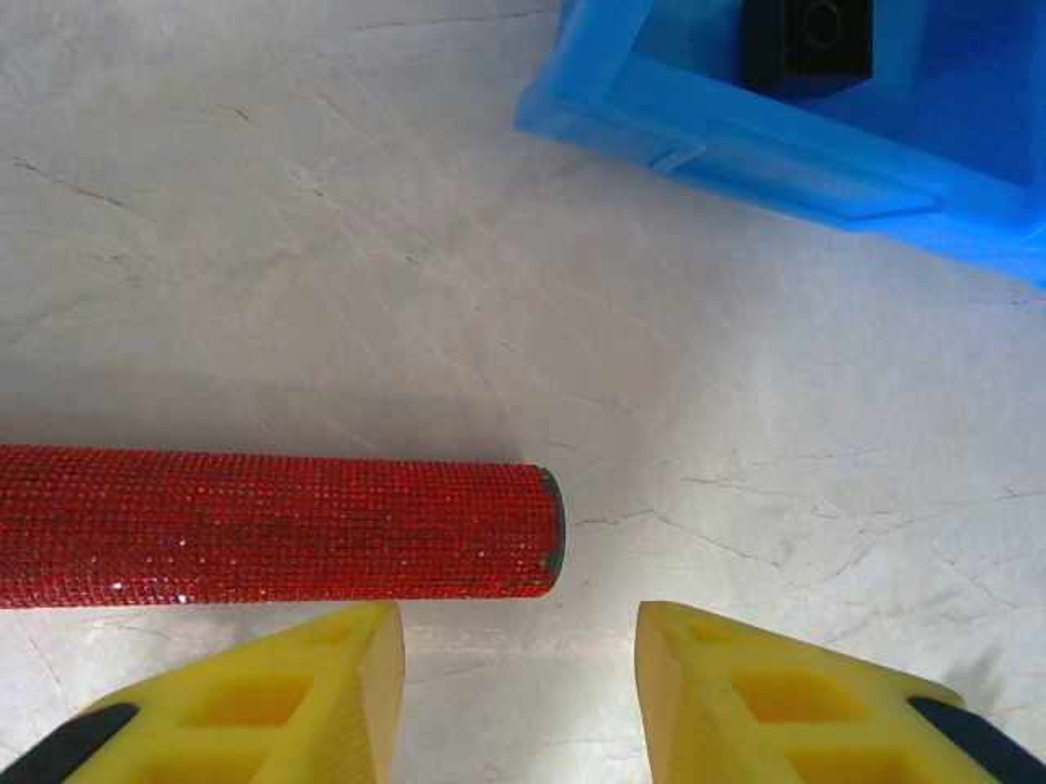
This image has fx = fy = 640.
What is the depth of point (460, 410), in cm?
20.0
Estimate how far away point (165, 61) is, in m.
0.167
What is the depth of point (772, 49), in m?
0.189
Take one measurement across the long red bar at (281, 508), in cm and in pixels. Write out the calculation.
True size ≈ 3.6 cm
Edge pixels: (281, 458), (281, 600)
Apparent size = 600 − 458 = 142 px
